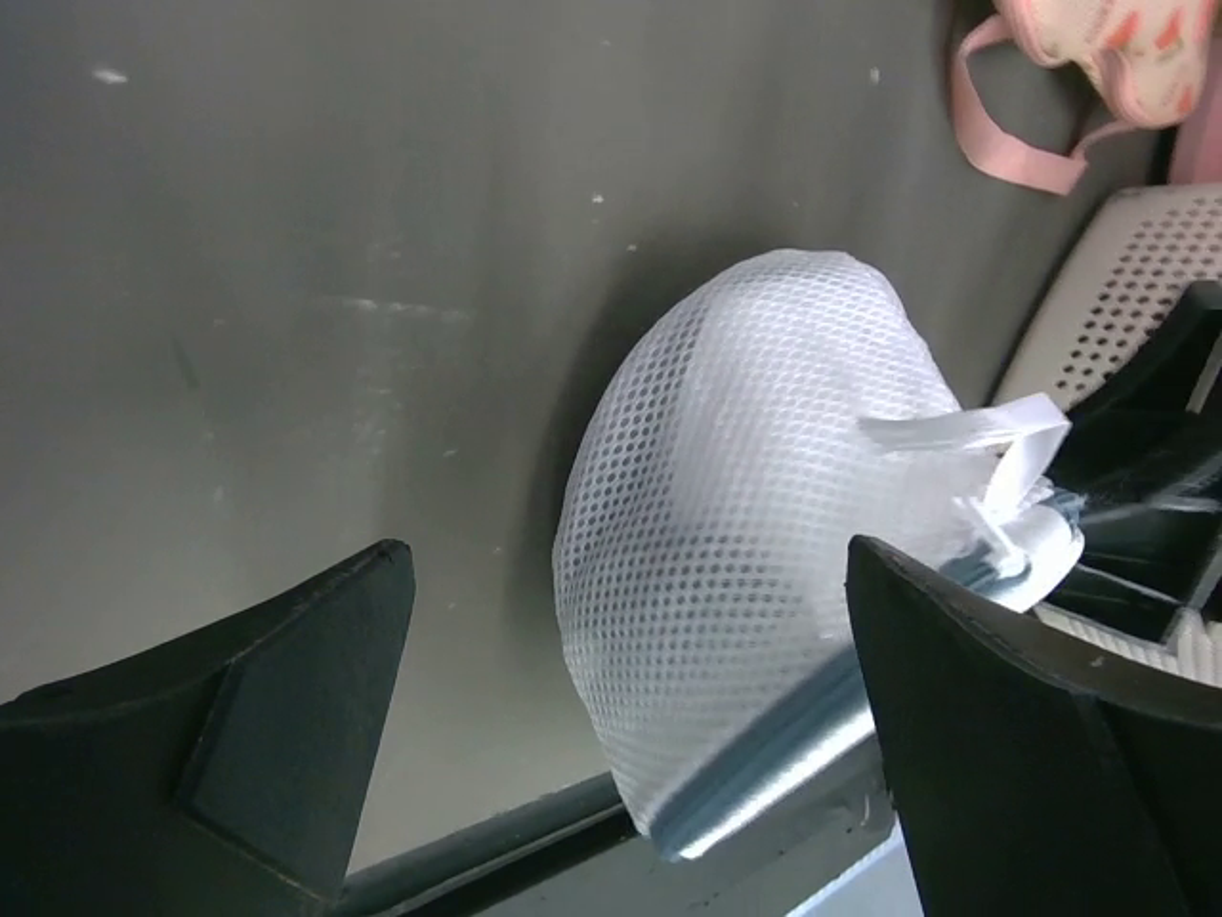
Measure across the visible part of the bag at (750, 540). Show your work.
Actual size ~ 15.0 cm
Edges: (573, 683), (946, 382)
Size in the image = sqrt((946 - 573)**2 + (683 - 382)**2) = 479 px
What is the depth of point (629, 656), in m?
0.20
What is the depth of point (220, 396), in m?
0.18
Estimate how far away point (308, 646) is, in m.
0.10
